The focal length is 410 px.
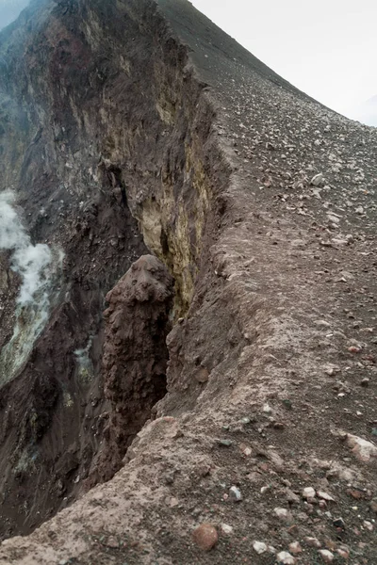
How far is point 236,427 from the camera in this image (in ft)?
10.5

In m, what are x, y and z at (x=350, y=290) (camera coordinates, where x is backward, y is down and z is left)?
(-5.21, 0.10, -2.04)

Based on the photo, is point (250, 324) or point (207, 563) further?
point (250, 324)

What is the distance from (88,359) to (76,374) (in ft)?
2.97

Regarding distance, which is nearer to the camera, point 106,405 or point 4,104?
point 106,405

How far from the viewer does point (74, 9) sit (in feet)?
79.0

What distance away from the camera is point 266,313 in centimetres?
484

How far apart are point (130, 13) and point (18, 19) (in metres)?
19.6

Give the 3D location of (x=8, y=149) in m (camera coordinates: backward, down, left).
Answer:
(-35.59, -11.51, 15.58)

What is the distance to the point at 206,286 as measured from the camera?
6.79 meters

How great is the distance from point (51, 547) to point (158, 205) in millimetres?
16194

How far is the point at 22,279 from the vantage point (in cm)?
2539

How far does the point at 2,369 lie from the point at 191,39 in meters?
18.9

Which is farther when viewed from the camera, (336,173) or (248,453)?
(336,173)

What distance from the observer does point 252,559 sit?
2334 mm

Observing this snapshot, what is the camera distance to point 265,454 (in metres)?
2.98

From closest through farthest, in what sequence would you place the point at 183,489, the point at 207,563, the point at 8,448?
the point at 207,563 < the point at 183,489 < the point at 8,448

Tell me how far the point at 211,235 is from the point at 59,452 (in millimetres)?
14128

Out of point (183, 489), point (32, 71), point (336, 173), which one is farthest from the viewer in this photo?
point (32, 71)

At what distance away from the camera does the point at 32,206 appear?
29250mm

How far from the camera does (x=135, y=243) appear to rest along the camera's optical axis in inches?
876

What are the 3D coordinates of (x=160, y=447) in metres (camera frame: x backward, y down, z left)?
(-3.18, 1.28, 0.21)

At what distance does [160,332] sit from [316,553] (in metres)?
8.48
